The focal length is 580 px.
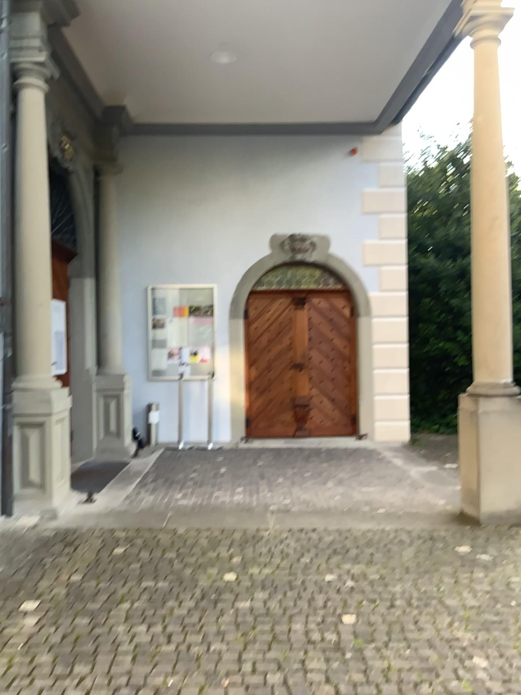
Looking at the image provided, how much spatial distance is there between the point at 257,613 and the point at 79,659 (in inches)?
36.8

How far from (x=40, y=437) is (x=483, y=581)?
132 inches

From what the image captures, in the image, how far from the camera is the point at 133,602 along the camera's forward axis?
10.4ft

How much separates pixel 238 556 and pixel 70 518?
148 centimetres

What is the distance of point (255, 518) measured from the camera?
4785 mm

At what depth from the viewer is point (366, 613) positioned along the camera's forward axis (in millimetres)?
3080

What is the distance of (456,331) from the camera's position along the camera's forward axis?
15.6 feet

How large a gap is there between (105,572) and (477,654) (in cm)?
216

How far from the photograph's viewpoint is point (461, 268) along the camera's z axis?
184 inches

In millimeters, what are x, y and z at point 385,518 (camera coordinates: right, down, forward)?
(1039, 1472, 4785)

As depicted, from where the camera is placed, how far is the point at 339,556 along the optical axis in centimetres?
396

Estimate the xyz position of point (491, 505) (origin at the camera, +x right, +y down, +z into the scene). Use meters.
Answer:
(1.69, 1.20, 4.23)

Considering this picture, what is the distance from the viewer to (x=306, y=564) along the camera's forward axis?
3.80 m

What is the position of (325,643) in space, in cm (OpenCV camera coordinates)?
(31, 144, 275)

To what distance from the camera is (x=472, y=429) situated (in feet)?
13.7

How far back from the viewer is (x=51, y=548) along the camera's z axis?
13.1 ft
